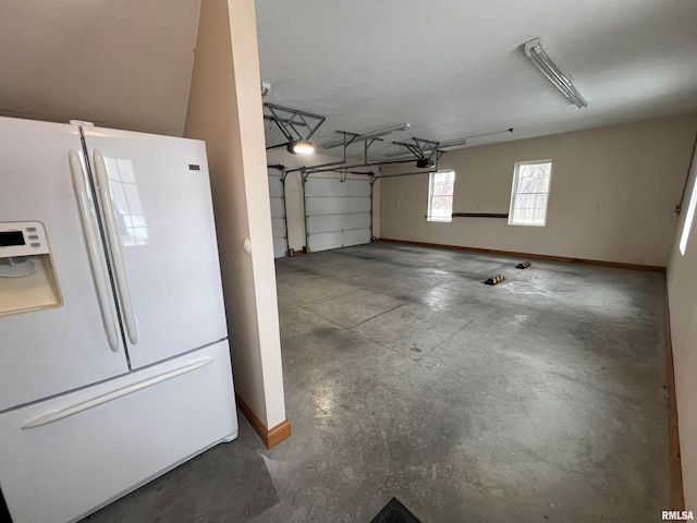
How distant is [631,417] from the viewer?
181 cm

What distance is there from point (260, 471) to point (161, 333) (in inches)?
36.8

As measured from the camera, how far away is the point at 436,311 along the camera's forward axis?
12.0 feet

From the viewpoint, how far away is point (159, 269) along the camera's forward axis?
128 cm

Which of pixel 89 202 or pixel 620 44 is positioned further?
pixel 620 44

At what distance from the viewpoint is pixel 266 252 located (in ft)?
4.78

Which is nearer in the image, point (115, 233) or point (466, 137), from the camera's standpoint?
point (115, 233)

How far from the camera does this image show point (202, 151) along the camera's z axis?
134cm

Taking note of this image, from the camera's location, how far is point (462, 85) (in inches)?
127

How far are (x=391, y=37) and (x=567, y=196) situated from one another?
5.96 meters

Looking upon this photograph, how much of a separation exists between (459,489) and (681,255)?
13.6 ft

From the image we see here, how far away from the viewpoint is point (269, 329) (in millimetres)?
1545

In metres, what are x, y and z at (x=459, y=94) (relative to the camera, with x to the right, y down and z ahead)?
(1.43, -2.17, 3.49)

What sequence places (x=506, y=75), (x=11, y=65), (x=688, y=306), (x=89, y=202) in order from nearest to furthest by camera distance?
(x=89, y=202) < (x=11, y=65) < (x=688, y=306) < (x=506, y=75)

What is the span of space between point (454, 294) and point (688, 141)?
16.5 ft

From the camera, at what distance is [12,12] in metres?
1.23

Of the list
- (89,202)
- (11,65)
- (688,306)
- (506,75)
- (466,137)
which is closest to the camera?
(89,202)

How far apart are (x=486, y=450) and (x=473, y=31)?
3.06 metres

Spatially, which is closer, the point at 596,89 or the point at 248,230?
the point at 248,230

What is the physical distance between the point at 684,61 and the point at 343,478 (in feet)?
15.9

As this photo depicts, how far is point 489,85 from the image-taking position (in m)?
3.23

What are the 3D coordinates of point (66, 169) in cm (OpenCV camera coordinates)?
(-108, -35, 103)

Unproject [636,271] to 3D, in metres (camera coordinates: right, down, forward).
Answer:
(5.71, 0.20, 5.34)
